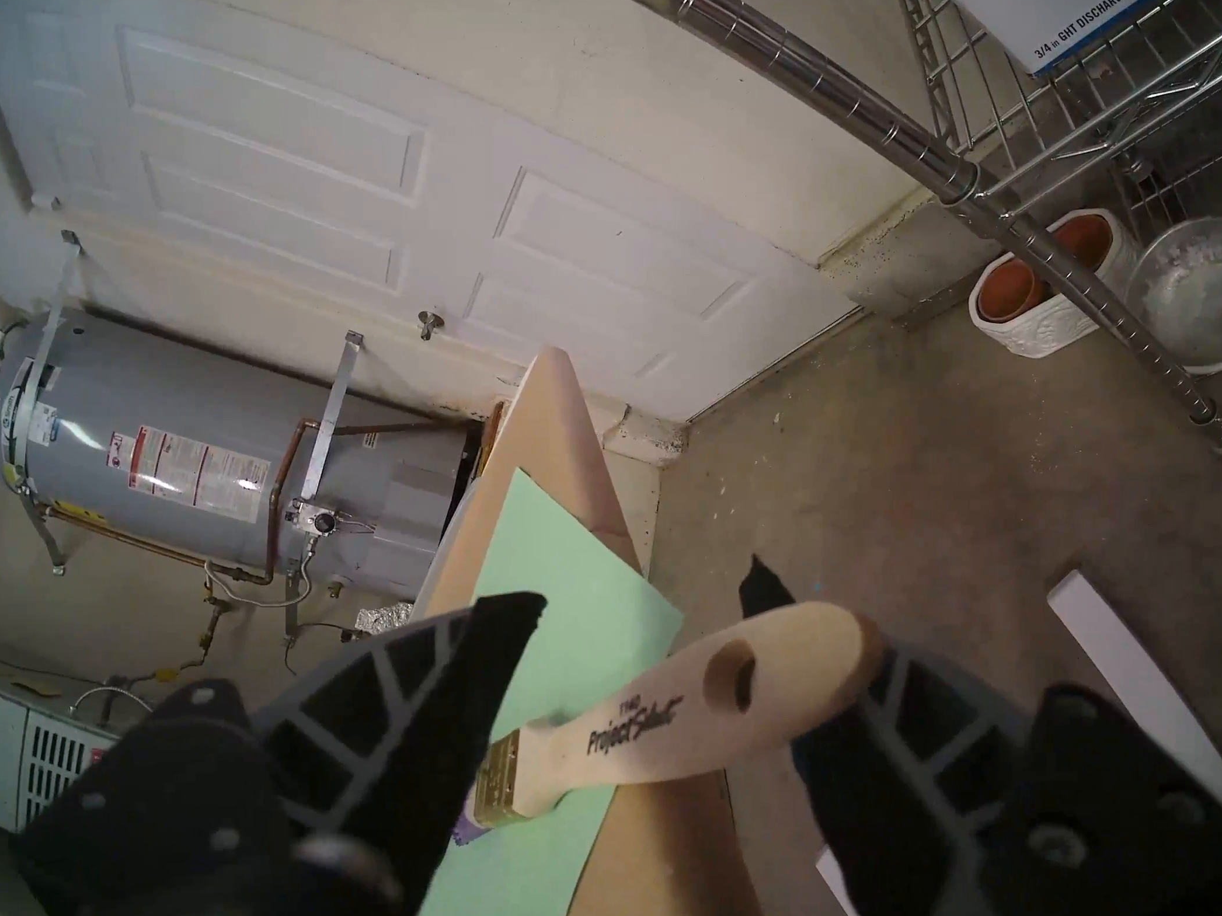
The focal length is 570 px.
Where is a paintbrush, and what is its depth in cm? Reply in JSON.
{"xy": [744, 690], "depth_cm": 8.5}
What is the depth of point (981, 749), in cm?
6.5
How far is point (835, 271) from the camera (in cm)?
103.4
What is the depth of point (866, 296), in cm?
107.8
